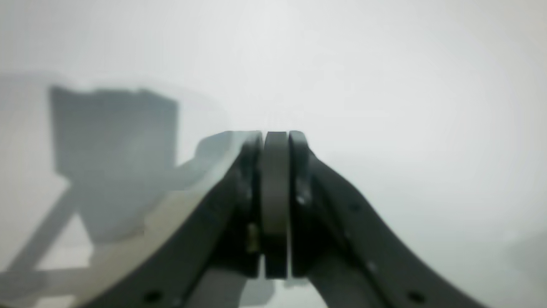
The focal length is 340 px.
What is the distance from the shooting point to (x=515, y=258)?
199 mm

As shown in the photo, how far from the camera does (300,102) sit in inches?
5.69

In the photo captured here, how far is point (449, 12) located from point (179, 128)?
0.123 metres

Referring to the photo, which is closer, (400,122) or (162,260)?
(162,260)

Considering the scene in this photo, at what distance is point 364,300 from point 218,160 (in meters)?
0.096

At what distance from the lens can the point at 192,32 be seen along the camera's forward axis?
0.130m

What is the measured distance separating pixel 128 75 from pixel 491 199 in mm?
188

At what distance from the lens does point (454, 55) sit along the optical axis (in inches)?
5.95

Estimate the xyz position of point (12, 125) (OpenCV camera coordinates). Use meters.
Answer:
(-0.091, -0.009, 0.129)

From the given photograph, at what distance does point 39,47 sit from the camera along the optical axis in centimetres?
12.3

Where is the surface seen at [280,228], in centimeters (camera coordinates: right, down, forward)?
(0.2, 2.0, 8.9)

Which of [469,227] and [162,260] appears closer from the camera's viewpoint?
[162,260]

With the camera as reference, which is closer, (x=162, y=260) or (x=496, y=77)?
(x=162, y=260)

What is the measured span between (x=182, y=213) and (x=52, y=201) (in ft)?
0.157

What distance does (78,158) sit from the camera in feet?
0.445

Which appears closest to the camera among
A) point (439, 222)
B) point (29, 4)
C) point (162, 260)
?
point (162, 260)

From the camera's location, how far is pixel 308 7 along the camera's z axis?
13.4cm

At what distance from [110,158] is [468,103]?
160 millimetres

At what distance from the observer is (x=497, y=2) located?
14.7 centimetres

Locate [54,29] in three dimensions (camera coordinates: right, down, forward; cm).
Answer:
(-7.2, -4.1, 12.3)

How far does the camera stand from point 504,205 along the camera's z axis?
0.601 ft

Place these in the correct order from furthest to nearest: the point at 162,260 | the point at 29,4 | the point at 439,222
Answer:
the point at 439,222 → the point at 29,4 → the point at 162,260

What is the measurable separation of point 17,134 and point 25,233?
0.040 m
